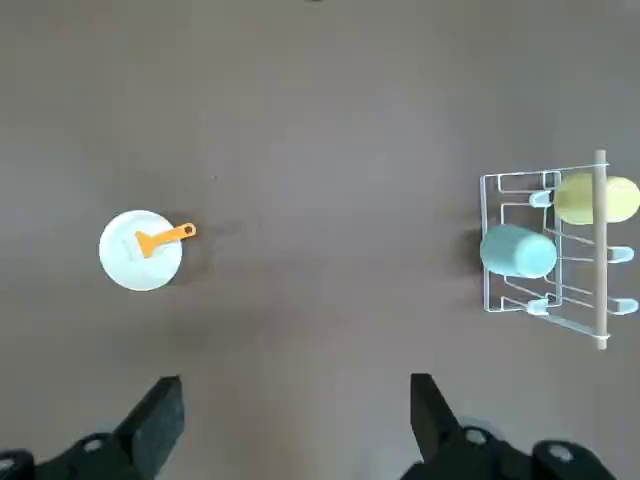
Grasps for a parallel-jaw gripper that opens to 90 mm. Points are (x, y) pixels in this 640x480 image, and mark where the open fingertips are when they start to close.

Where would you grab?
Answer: [[565, 276], [608, 274]]

